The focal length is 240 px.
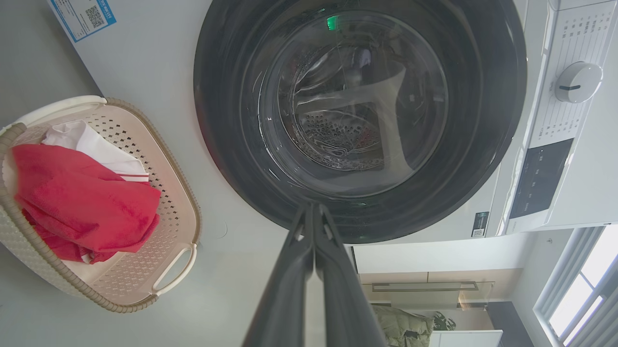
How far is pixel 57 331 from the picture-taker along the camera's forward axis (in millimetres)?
313

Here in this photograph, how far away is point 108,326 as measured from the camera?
15.17 inches

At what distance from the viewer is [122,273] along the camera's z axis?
34.8 cm

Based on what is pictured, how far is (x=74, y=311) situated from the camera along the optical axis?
34.1 cm

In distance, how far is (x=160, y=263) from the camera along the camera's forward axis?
0.365m

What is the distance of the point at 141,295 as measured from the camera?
0.314m

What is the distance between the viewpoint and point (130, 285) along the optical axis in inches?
12.92

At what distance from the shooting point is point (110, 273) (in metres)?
0.349

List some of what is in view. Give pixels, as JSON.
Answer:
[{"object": "clothes", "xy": [82, 197]}, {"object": "door", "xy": [226, 144]}]
